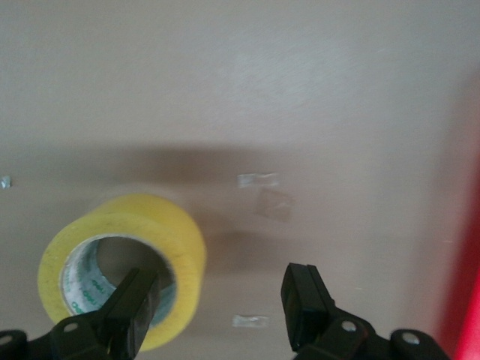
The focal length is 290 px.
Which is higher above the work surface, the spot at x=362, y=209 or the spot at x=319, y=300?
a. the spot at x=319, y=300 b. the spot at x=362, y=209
a.
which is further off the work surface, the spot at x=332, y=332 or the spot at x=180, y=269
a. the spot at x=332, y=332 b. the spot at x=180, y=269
a.
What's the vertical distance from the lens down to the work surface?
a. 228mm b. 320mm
a.
